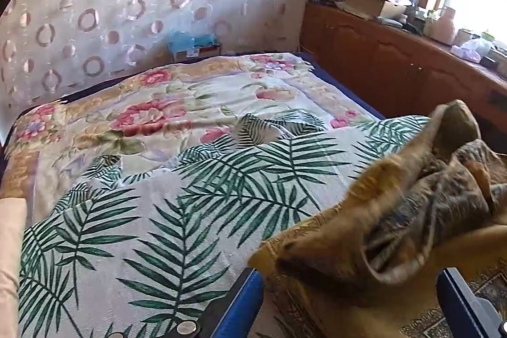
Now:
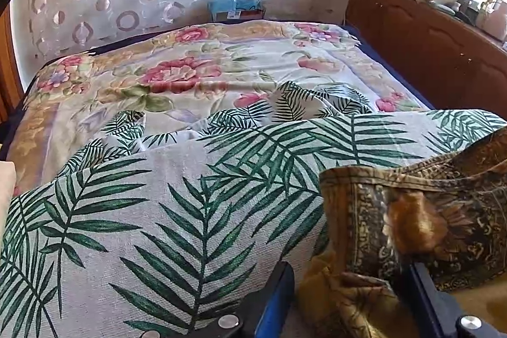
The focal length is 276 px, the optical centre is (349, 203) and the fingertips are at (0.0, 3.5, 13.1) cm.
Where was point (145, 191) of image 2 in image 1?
[138, 211]
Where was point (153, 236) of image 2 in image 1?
[146, 241]
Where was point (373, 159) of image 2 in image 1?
[307, 170]
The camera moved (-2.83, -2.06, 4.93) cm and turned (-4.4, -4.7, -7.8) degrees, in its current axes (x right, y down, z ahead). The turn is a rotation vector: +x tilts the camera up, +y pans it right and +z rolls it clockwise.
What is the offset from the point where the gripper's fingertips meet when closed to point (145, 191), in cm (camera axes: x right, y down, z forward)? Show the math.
Match in image 1: (138, 211)
Lens distortion: too large to triangulate
Estimated depth ~ 12.5 cm
Right of the camera ~ -11.5 cm
Down from the camera ~ -0.6 cm
From the fingertips = (right, down, depth) - fingertips = (-11.5, -0.6, 12.5) - (0.0, 3.5, 13.1) = (-11.5, -4.1, -0.6) cm
Would the fingertips close on that exact spot? no
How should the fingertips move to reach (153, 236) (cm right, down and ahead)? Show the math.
Match in image 1: (146, 241)
Lens distortion: significant, but it mostly cancels in the depth
Without the rotation = (146, 241) rotated by (4.4, 4.7, 7.8) degrees = (178, 193)
Shift in y = 193 - 236 = -43 px
Pixels from centre = 193 - 203 = -10 px
Depth = (focal length * move down - pixels from centre * move ahead) / shift = (276 * (-2.06) - (-10) * 4.93) / (-43) = (-568.56 - (-49.3)) / (-43) = -519.26 / (-43) = 12.1 cm
Right of the camera ~ -10.6 cm
Down from the camera ~ 1.8 cm
From the fingertips = (right, down, depth) - fingertips = (-10.6, 1.8, 12.1) - (0.0, 3.5, 13.1) = (-10.6, -1.7, -1.0) cm
Would the fingertips close on that exact spot? no
